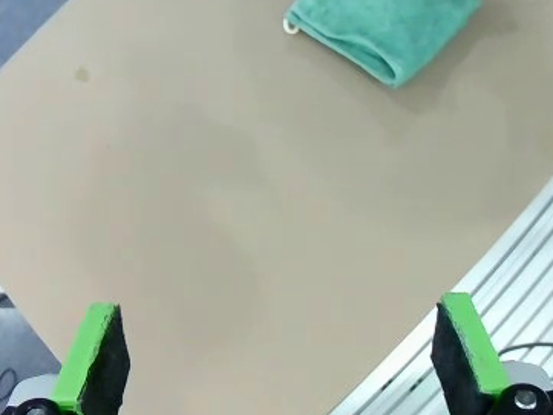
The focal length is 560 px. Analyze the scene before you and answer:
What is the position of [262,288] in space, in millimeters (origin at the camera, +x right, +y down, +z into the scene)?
(-15, 91, 618)

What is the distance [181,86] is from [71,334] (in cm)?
32.9

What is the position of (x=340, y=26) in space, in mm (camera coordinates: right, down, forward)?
(75, -209, 620)

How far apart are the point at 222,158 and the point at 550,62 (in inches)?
16.48

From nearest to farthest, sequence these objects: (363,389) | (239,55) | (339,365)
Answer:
(339,365), (239,55), (363,389)

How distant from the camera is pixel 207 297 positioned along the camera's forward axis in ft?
2.039

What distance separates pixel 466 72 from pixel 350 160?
17.7 centimetres

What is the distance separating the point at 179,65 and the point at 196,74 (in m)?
0.025

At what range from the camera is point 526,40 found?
0.617 metres

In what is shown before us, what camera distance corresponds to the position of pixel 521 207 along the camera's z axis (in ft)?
1.968

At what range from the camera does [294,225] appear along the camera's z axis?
0.621 metres

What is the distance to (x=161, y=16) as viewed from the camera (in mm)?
661

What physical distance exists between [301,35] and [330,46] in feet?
0.152

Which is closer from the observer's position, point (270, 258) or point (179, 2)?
point (270, 258)

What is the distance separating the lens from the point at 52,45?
671 millimetres

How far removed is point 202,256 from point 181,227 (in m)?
0.042

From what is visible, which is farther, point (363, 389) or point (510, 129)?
point (363, 389)

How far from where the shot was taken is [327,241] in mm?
617

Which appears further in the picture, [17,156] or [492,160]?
[17,156]

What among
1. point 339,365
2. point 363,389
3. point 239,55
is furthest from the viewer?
point 363,389

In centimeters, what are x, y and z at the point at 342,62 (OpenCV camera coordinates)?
(7.8, -17.0, 63.5)

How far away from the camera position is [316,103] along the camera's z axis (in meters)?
0.632

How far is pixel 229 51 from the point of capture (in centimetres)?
64.8
